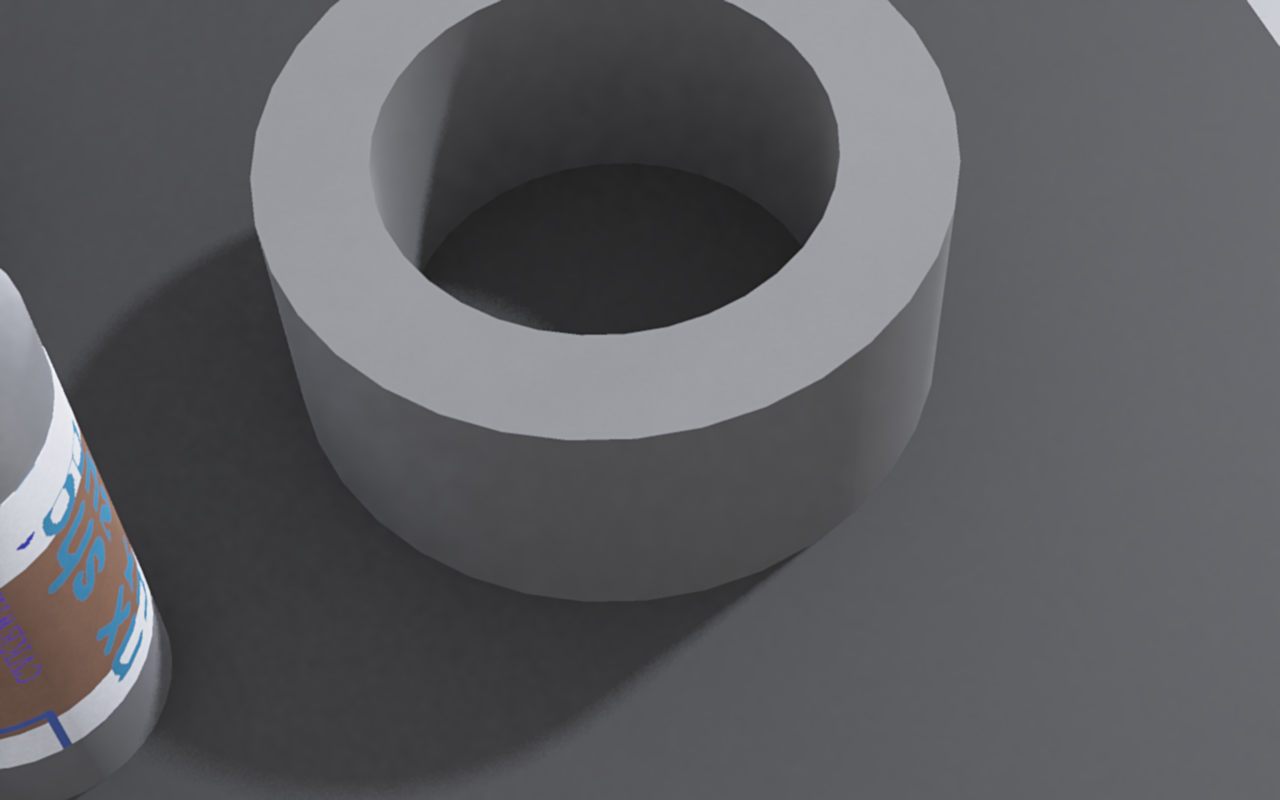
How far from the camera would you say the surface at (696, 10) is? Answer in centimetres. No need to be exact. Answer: 38 cm
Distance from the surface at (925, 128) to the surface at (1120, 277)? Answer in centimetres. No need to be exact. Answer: 6 cm
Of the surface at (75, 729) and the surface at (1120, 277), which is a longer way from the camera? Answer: the surface at (1120, 277)
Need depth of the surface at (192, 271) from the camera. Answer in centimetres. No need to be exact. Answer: 40 cm
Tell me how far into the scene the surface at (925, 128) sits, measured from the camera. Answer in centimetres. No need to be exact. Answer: 35 cm
